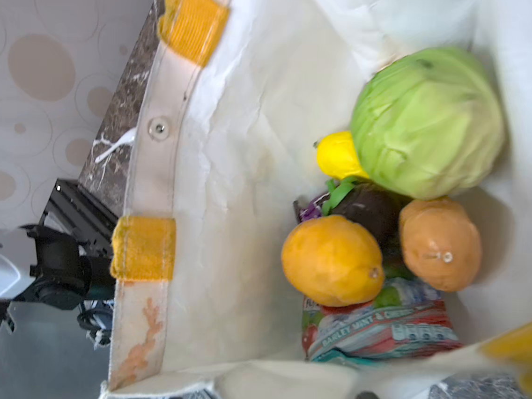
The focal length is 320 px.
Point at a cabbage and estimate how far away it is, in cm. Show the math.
Position in the image: (426, 124)
Edges: (404, 57), (449, 193)
Size in pixels = sqrt((449 - 404)^2 + (193 - 57)^2) = 143 px
Physical size: about 8.2 cm
Distance from the camera = focal length * physical size / size in pixels = 320 * 8.2 / 143 = 18.3 cm
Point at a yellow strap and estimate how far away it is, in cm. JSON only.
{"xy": [192, 22], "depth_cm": 20.8}
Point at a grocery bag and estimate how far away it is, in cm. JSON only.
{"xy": [248, 85], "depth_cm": 24.4}
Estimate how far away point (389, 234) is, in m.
0.242
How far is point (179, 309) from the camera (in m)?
0.216
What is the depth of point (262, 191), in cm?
28.0
